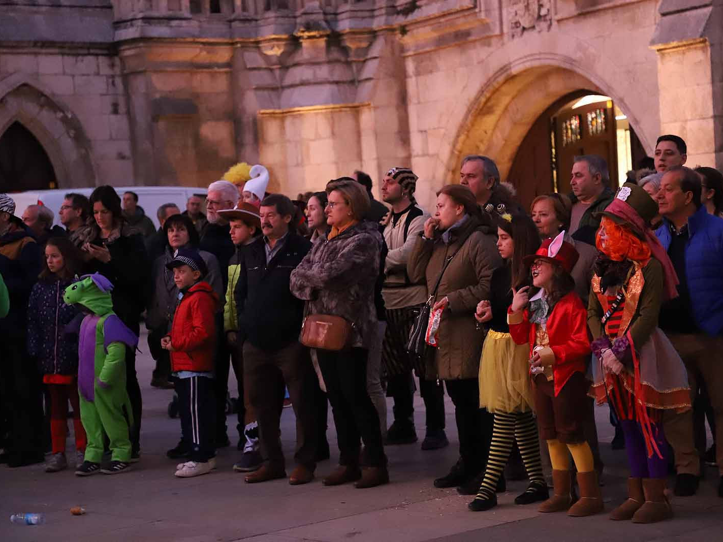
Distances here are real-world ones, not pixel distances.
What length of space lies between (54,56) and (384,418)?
17824mm

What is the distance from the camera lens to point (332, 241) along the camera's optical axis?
41.4 feet

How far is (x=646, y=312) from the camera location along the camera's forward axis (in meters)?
10.6

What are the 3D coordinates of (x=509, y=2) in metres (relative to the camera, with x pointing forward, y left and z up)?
(26.51, -1.81, 3.28)

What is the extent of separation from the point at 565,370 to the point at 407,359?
11.2 ft

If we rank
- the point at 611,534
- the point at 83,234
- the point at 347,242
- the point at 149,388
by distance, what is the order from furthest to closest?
the point at 149,388 > the point at 83,234 > the point at 347,242 > the point at 611,534

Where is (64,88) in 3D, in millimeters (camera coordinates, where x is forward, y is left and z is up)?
(31083, 4260, 2622)

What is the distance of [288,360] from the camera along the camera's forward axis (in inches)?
516

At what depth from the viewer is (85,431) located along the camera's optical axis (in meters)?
14.5

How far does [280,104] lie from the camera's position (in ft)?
102

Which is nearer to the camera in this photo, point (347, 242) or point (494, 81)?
point (347, 242)

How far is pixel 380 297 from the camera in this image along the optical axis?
13.3 meters

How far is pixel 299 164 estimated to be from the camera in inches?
1209

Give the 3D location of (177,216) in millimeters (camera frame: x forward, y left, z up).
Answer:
(15392, 1308, 389)

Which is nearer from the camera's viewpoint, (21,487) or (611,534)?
(611,534)

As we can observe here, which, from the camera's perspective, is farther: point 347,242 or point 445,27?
point 445,27

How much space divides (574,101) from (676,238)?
16.3 m

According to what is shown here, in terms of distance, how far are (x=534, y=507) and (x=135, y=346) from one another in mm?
4204

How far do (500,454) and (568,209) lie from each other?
5.50 feet

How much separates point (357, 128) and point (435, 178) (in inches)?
66.3

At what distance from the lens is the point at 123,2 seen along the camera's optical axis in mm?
31161

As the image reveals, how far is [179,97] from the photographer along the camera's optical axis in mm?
31047

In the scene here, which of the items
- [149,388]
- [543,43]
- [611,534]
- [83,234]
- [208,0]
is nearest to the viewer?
[611,534]
